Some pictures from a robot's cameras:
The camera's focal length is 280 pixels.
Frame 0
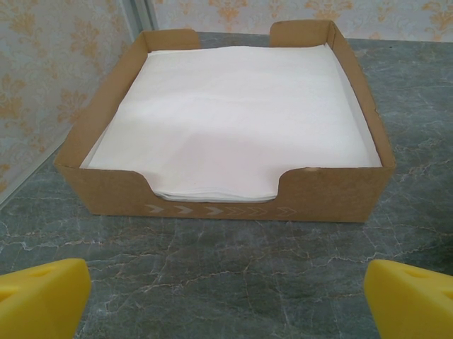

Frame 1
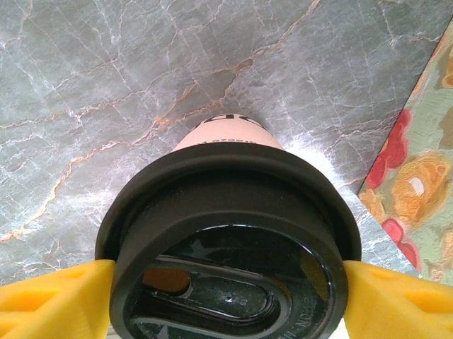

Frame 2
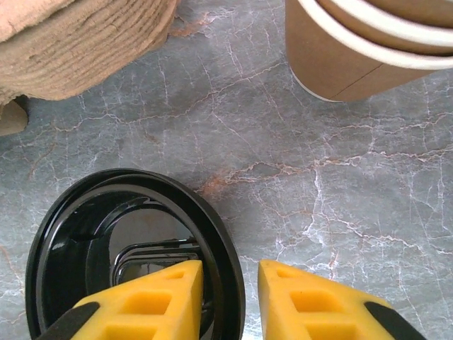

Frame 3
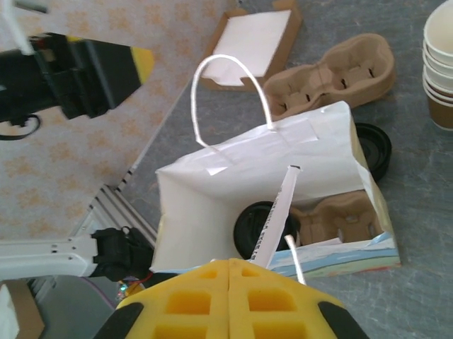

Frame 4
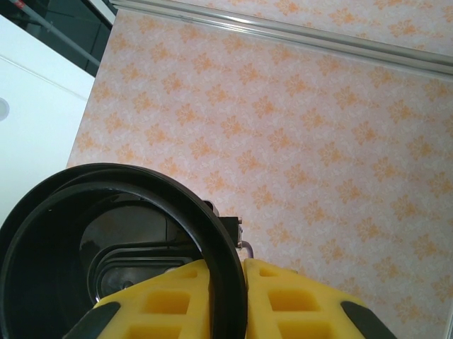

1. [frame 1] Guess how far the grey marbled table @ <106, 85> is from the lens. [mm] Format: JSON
{"answer_mm": 178}
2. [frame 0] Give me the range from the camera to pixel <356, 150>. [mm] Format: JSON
{"answer_mm": 185}
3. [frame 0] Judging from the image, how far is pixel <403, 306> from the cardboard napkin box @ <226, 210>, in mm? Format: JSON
{"answer_mm": 124}
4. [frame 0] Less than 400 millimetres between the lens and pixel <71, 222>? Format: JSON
{"answer": true}
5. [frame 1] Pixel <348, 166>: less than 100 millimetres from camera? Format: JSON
{"answer": false}
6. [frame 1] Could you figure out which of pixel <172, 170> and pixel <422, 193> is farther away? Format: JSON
{"answer": "pixel <422, 193>"}
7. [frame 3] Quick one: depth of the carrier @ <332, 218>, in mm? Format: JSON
{"answer_mm": 436}
